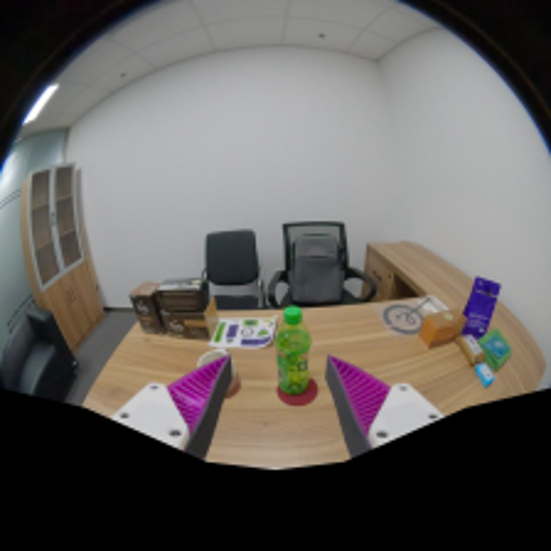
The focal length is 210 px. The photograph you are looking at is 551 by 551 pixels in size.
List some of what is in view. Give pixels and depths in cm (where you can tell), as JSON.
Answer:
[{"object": "wooden cabinet", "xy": [60, 247]}, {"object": "small tan carton", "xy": [439, 323], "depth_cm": 44.3}, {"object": "dark brown box", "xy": [173, 306], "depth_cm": 54.1}, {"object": "wooden tabletop", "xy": [148, 365], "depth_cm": 47.1}, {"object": "green bottle", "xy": [293, 360], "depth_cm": 36.0}, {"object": "purple box", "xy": [480, 306]}]

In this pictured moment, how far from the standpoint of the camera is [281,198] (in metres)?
1.627

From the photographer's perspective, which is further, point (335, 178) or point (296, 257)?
point (335, 178)

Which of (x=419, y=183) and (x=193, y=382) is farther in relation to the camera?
(x=419, y=183)

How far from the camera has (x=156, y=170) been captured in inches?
58.09

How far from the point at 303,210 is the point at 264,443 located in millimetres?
1619

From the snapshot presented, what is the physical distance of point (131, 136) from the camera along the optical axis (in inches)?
51.16

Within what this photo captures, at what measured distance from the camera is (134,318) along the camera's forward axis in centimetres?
192.0

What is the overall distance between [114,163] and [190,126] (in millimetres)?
873

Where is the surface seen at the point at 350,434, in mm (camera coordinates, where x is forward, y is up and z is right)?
(74, -74, 34)

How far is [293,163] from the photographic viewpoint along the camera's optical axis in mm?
1520

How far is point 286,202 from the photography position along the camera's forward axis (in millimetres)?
1646

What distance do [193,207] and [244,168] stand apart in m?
0.533

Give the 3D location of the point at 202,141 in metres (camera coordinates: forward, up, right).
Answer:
(1.411, 1.069, -0.595)

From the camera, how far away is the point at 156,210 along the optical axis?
5.300 feet

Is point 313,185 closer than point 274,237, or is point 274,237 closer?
point 313,185

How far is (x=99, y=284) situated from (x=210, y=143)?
199.4 cm

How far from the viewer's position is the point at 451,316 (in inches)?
18.09
